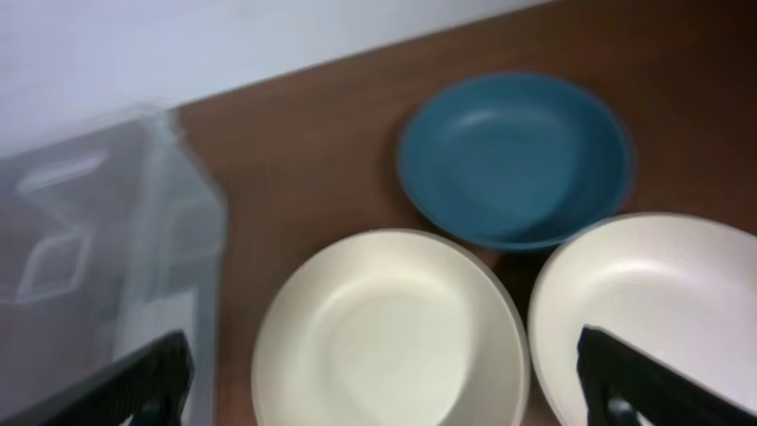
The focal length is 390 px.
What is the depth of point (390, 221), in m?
0.394
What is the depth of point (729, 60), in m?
0.422
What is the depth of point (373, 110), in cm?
48.0
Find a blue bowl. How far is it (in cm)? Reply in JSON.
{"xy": [516, 160], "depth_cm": 40.3}
